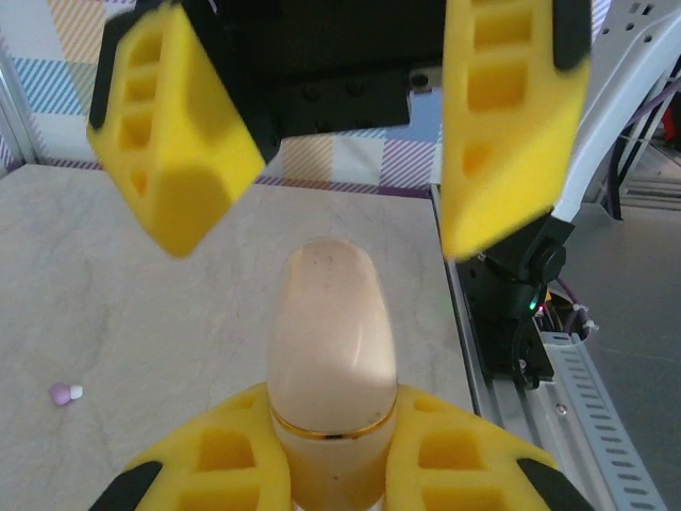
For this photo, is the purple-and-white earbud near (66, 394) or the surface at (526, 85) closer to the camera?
the surface at (526, 85)

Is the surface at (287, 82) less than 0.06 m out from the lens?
no

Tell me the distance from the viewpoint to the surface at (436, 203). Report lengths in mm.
689 mm

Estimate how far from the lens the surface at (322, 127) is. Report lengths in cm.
15.7 cm

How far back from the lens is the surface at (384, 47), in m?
0.130 m

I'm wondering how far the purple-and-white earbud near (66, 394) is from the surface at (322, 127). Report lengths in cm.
35.2 cm

